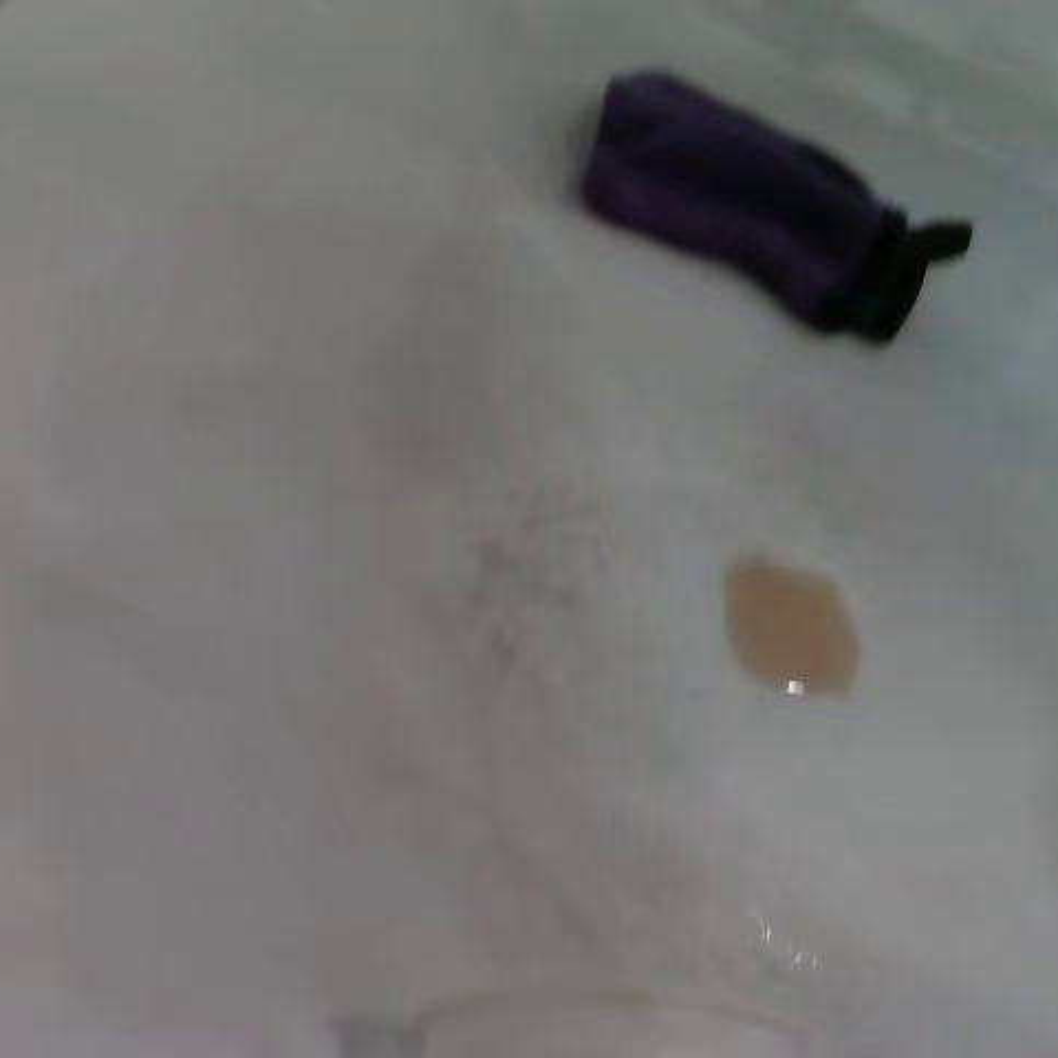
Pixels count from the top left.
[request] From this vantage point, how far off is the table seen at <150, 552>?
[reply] Roughly 35.1 centimeters.
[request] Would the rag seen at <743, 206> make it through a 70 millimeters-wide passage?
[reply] yes
